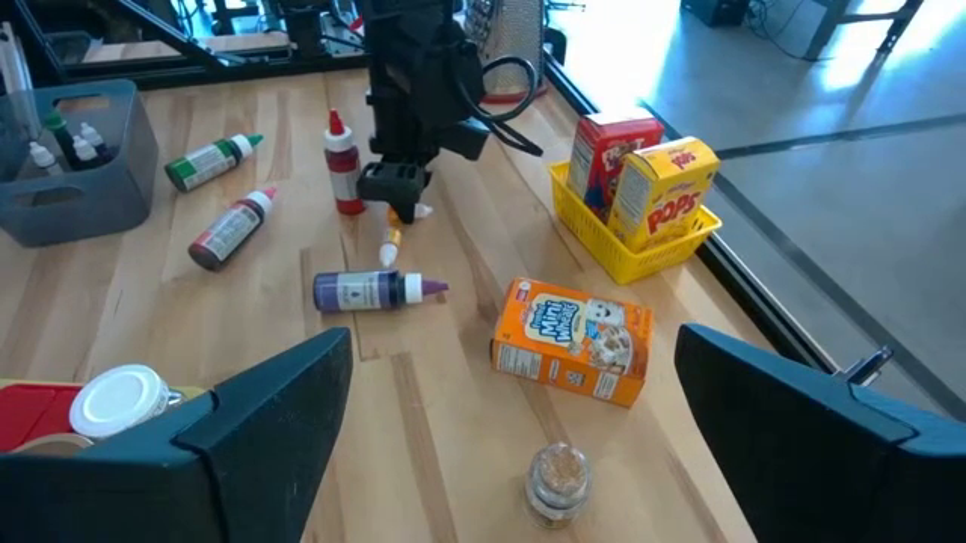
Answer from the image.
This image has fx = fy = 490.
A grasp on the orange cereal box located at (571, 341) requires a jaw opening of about 8 cm.
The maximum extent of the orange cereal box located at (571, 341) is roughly 12 cm.
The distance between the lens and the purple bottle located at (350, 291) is 43 cm.
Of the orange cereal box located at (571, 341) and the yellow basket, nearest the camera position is the orange cereal box.
